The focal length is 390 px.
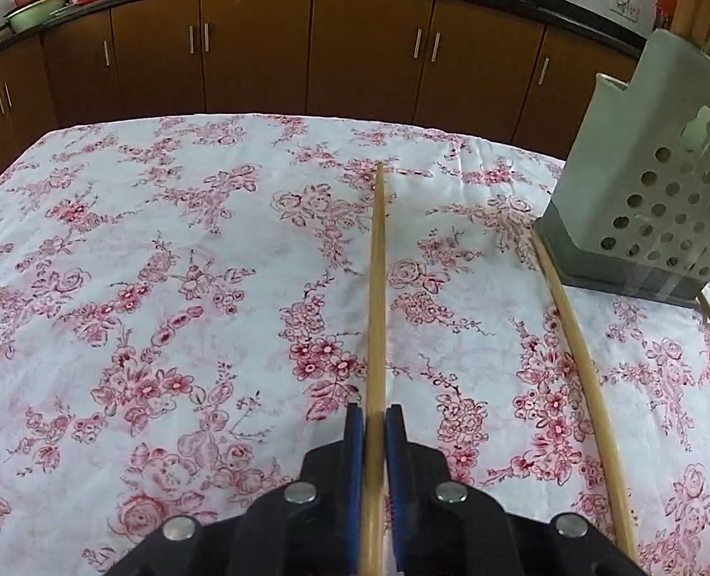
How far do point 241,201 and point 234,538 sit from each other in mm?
183

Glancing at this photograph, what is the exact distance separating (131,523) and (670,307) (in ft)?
0.981

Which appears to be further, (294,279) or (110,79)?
(110,79)

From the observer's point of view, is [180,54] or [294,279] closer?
[294,279]

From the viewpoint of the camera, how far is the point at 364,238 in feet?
0.648

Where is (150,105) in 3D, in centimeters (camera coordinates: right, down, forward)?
(-79.8, -73.0, 125.8)

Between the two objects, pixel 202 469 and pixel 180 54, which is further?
pixel 180 54

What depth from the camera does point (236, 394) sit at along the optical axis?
0.131m

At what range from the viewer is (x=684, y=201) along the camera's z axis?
142mm

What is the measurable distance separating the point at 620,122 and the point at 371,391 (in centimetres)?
16.1

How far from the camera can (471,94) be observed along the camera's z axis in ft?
3.939

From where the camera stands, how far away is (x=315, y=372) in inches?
5.53

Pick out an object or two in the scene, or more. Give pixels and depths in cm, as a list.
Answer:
- perforated grey-green plastic utensil holder [672, 207]: 14.7 cm
- long pale bamboo chopstick [375, 290]: 16.8 cm

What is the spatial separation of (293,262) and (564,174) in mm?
156

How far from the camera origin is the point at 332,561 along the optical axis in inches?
2.22

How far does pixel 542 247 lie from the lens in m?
0.205

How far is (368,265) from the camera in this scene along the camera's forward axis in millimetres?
183

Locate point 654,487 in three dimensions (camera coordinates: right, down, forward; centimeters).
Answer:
(12.5, 8.1, 11.1)
